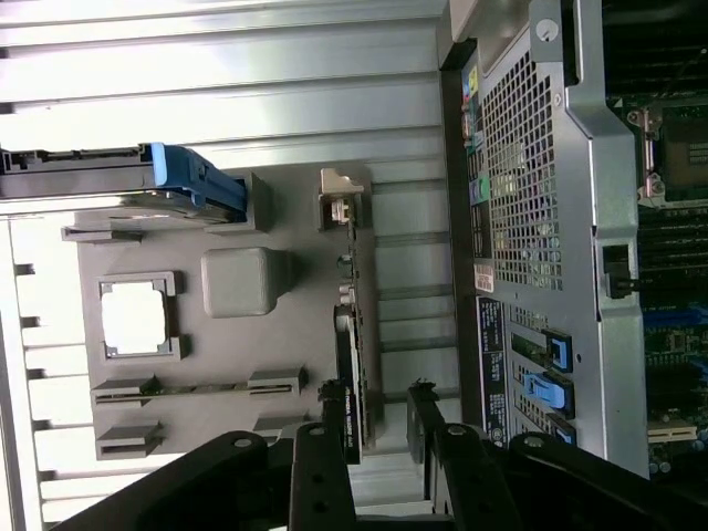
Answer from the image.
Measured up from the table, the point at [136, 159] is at 15.0 centimetres.
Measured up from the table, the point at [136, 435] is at 2.4 centimetres.
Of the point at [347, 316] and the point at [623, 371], the point at [347, 316] is lower.
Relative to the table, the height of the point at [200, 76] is 0.0 centimetres.
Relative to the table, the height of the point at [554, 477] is 22.5 centimetres.
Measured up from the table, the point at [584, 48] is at 14.0 centimetres.
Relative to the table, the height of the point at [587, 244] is 15.0 centimetres.
